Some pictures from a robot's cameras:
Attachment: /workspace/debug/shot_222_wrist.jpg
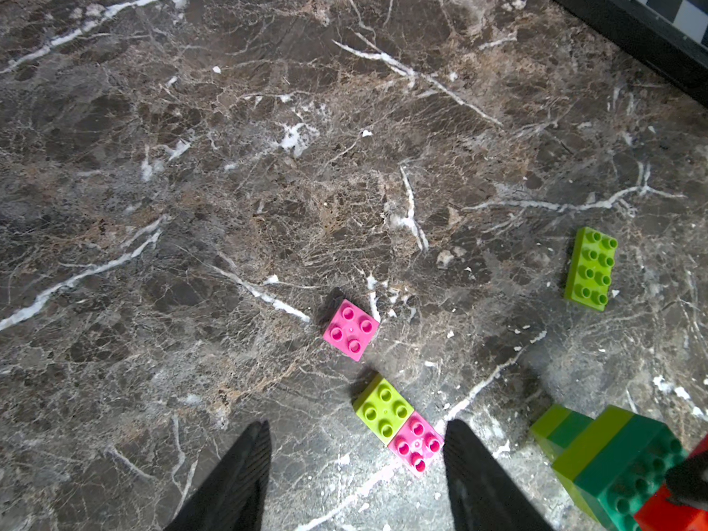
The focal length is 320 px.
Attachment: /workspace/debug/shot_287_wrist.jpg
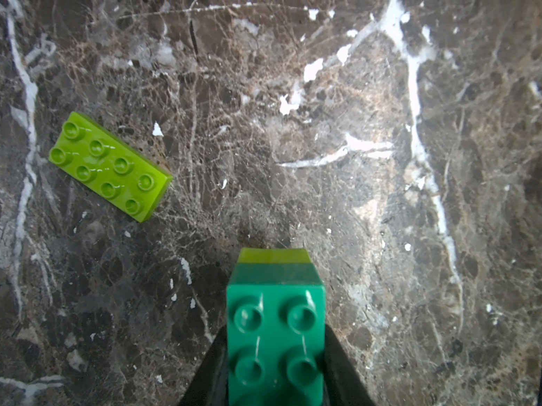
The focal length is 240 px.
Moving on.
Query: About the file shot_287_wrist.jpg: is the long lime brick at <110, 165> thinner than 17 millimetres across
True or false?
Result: false
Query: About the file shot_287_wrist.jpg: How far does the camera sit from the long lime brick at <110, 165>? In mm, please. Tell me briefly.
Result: Looks like 138 millimetres.
